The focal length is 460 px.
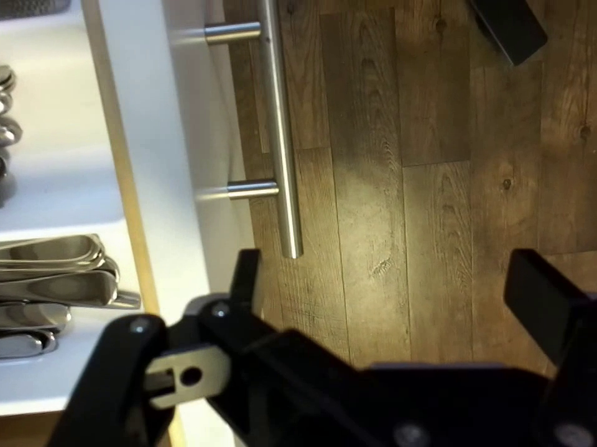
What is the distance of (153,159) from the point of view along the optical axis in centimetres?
16.0

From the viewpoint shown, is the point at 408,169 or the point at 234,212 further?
the point at 408,169

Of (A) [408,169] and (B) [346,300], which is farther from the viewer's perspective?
(B) [346,300]

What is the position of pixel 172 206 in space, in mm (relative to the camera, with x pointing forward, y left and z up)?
(165, 45, 6)

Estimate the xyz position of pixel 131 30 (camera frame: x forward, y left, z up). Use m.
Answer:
(0.150, 0.054, 0.063)

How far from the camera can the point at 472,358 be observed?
1112 millimetres

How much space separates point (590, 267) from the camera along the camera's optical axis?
105.6 centimetres

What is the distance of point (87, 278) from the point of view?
0.866 ft

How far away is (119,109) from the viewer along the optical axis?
0.16 meters

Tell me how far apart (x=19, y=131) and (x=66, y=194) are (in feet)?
0.14

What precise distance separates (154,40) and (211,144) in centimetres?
6.0

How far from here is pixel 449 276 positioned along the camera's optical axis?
106.2cm

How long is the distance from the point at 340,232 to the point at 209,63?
83.8cm

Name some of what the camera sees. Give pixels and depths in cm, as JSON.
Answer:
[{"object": "handle", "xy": [280, 137], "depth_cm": 23.0}, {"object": "floor", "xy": [435, 261], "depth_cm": 105.3}, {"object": "white tray", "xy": [56, 187], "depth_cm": 25.4}]

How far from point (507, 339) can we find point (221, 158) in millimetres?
1075

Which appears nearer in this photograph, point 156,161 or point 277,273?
point 156,161

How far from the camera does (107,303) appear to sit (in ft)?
0.89

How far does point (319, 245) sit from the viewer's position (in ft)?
3.42
